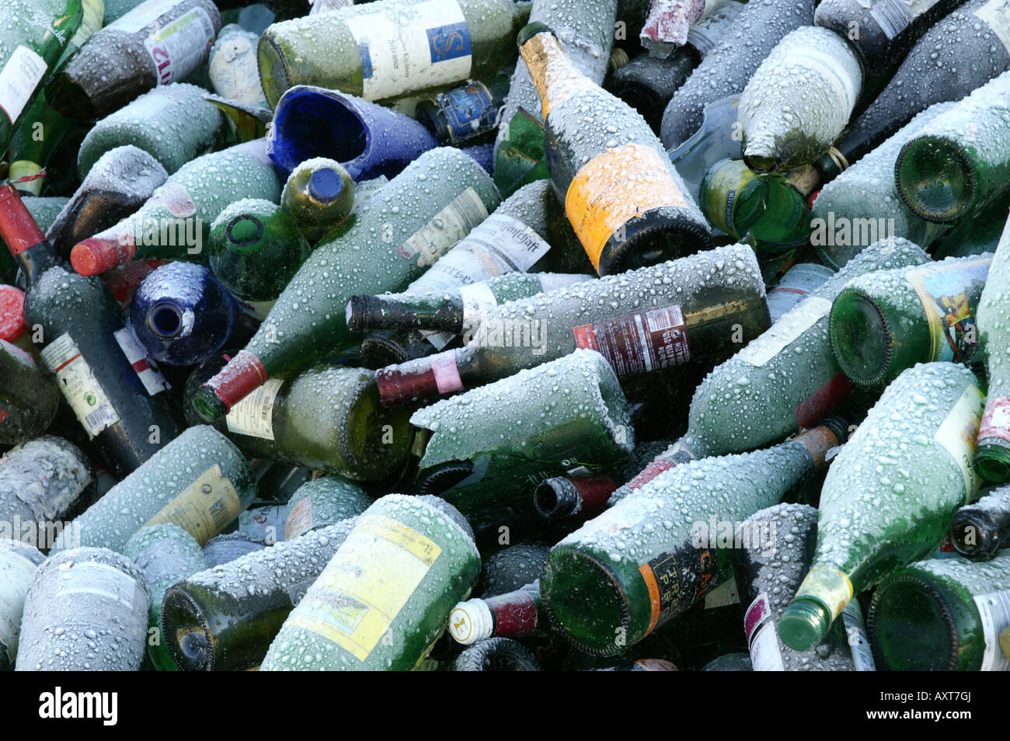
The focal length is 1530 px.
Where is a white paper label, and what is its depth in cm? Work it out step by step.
Location: (79, 384)
Edges: (53, 340), (104, 428)
Size in pixels = sqrt((104 - 53)^2 + (428 - 340)^2) = 102 px
Physical size: about 8.3 cm
Depth = focal length * physical size / size in pixels = 1530 * 8.3 / 102 = 124.5 cm
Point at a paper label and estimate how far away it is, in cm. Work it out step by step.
Location: (366, 585)
Edges: (322, 635), (414, 530)
Size in pixels = sqrt((414 - 322)^2 + (635 - 530)^2) = 140 px
Physical size: about 8.8 cm
Depth = focal length * physical size / size in pixels = 1530 * 8.8 / 140 = 96.2 cm
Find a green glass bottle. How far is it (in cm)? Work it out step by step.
Location: (354, 269)
Edges: (200, 414), (475, 162)
Size in pixels = sqrt((475 - 200)^2 + (414 - 162)^2) = 373 px
Physical size: about 29.3 cm
Depth = focal length * physical size / size in pixels = 1530 * 29.3 / 373 = 120.2 cm
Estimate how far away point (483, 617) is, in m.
0.96
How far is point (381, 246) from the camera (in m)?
1.20
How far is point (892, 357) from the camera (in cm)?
101.5
